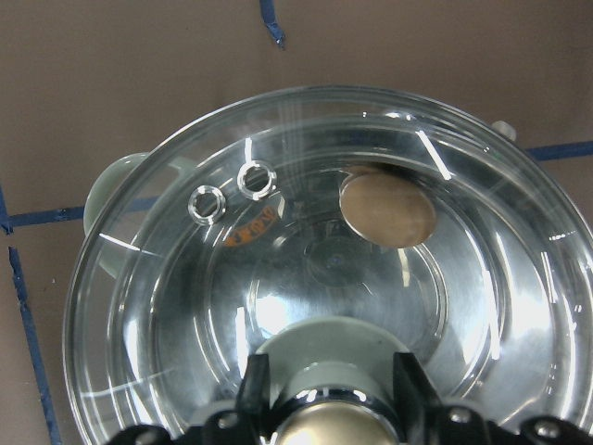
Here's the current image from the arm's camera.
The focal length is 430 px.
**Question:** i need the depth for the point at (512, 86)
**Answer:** 30.1 cm

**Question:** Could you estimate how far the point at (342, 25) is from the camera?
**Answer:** 30.6 cm

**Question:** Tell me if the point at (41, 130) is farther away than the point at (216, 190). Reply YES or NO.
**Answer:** YES

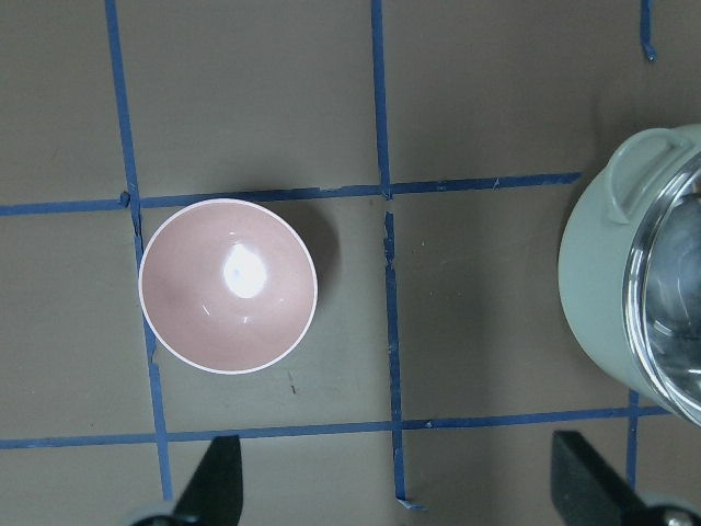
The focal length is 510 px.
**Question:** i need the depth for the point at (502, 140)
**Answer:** 47.3 cm

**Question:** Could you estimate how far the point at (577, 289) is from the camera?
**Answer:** 42.9 cm

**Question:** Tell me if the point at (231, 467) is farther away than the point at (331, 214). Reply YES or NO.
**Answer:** NO

